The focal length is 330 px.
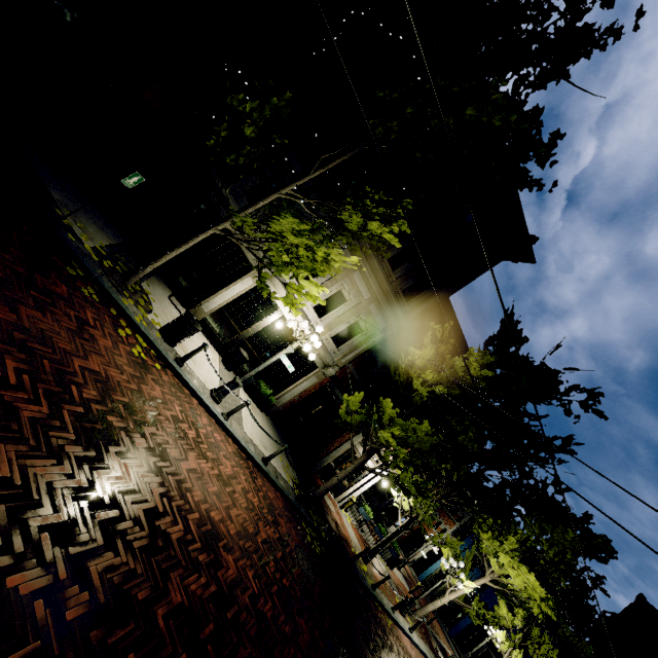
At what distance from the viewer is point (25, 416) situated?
366 centimetres

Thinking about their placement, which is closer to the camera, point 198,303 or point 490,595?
point 198,303

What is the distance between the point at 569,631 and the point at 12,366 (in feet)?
113

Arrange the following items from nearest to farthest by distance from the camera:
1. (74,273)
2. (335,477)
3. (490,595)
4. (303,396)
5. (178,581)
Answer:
(178,581)
(74,273)
(335,477)
(303,396)
(490,595)

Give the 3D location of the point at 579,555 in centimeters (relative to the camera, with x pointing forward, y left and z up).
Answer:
(1546, -1176, -1065)

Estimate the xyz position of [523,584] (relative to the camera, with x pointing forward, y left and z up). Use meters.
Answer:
(14.94, -8.85, -11.60)

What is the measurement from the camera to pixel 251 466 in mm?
9250

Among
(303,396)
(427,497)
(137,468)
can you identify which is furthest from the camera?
(303,396)

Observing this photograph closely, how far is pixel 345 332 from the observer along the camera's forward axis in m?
14.3

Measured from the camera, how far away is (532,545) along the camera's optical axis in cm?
1544

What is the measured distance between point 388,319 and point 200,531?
10974mm

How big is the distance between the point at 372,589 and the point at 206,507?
35.1ft

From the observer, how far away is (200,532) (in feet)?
17.5

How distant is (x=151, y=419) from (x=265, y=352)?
7.56 m

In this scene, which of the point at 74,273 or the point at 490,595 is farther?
the point at 490,595

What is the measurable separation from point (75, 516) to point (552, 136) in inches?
371

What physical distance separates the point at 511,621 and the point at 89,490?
3320 cm

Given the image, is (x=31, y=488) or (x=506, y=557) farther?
(x=506, y=557)

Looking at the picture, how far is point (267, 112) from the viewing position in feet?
20.9

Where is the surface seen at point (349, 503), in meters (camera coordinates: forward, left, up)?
(16.81, -1.02, -8.91)

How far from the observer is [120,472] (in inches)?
177

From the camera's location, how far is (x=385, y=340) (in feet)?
49.7

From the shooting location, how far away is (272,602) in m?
6.04
